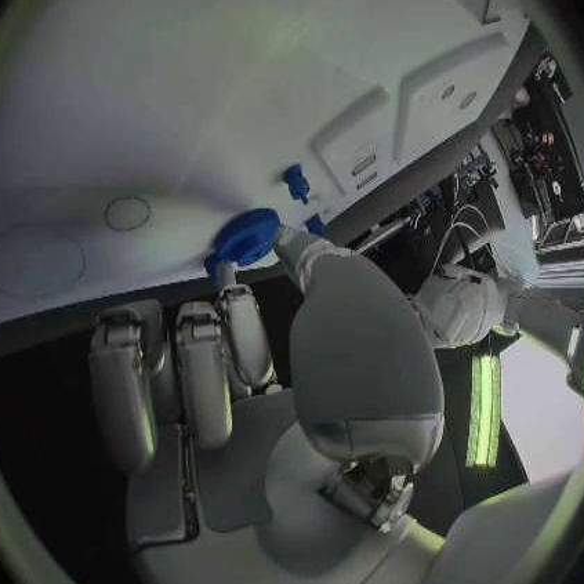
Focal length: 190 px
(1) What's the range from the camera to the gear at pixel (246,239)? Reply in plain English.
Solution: The gear at pixel (246,239) lies at roughly 5.8 inches from the camera.
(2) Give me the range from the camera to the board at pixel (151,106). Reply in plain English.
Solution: The distance from the camera to the board at pixel (151,106) comes out to 1.4 inches.
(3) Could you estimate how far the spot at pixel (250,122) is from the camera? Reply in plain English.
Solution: From the lens, the spot at pixel (250,122) is about 2.5 inches away.
